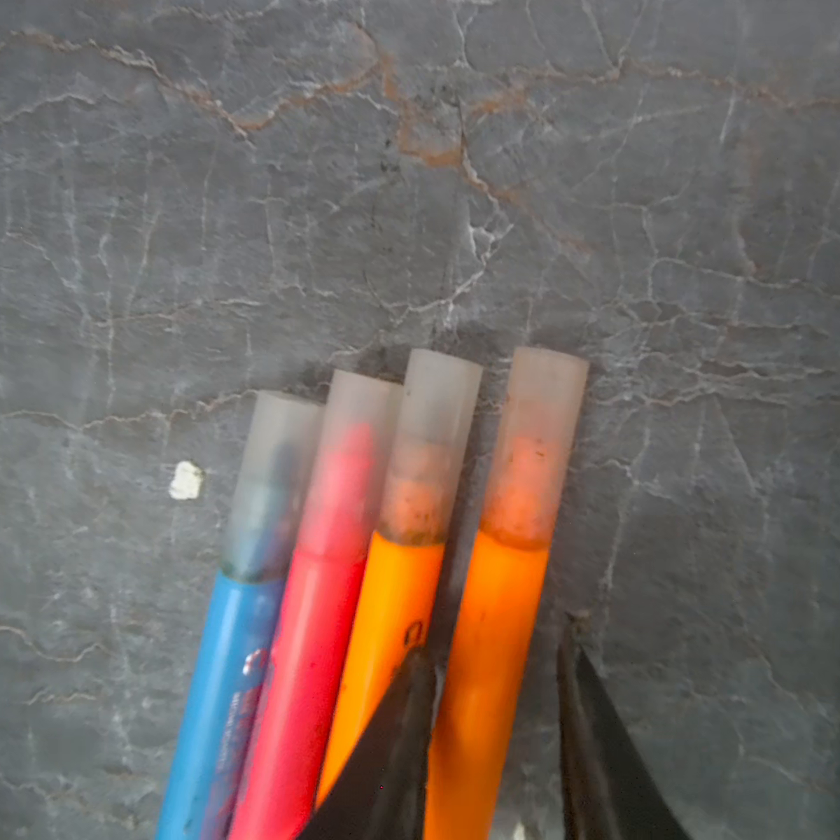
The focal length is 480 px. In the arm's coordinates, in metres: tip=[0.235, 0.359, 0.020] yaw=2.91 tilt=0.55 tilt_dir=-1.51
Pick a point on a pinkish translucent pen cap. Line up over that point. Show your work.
Pinkish translucent pen cap: at (443, 377)
Where the gripper would land: (485, 674)
Error right in the picture ≈ -0.008 m
Error up in the picture ≈ 0.056 m
Picture right, in the arm's axes = (cos(yaw), sin(yaw)) = (cos(2.91), sin(2.91)) = (-0.973, 0.230)
Picture up, in the arm's axes = (-sin(yaw), cos(yaw)) = (-0.230, -0.973)
Move = error right * picture right + error up * picture up = -0.008 * (-0.973, 0.230) + 0.056 * (-0.230, -0.973) = (-0.005, -0.056) m
Goal = tip + move = (0.235, 0.359) + (-0.005, -0.056) = (0.230, 0.303) m
Distance to move = sqrt((-0.005)^2 + (-0.056)^2) = 0.056 m
Lined up to begin with (within 0.02 m)? 0.056 >= 0.02, so no
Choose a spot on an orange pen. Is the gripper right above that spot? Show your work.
Orange pen: at (499, 605)
Where the gripper would land: (485, 674)
Error right in the picture ≈ 0.004 m
Error up in the picture ≈ 0.015 m
Picture right, in the arm's axes = (cos(yaw), sin(yaw)) = (cos(2.91), sin(2.91)) = (-0.973, 0.230)
Picture up, in the arm's axes = (-sin(yaw), cos(yaw)) = (-0.230, -0.973)
Move = error right * picture right + error up * picture up = 0.004 * (-0.973, 0.230) + 0.015 * (-0.230, -0.973) = (-0.007, -0.014) m
Goal = tip + move = (0.235, 0.359) + (-0.007, -0.014) = (0.228, 0.345) m
Distance to move = sqrt((-0.007)^2 + (-0.014)^2) = 0.016 m
Lined up (within 0.02 m)? 0.016 < 0.02, so yes
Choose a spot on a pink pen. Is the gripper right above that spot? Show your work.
Pink pen: at (280, 780)
Where the gripper would land: (485, 674)
Error right in the picture ≈ -0.041 m
Error up in the picture ≈ -0.020 m
Picture right, in the arm's axes = (cos(yaw), sin(yaw)) = (cos(2.91), sin(2.91)) = (-0.973, 0.230)
Picture up, in the arm's axes = (-sin(yaw), cos(yaw)) = (-0.230, -0.973)
Move = error right * picture right + error up * picture up = -0.041 * (-0.973, 0.230) + (-0.020) * (-0.230, -0.973) = (0.044, 0.010) m
Goal = tip + move = (0.235, 0.359) + (0.044, 0.010) = (0.279, 0.369) m
Distance to move = sqrt(0.044^2 + 0.010^2) = 0.045 m
Lined up (within 0.02 m)? 0.045 >= 0.02, so no
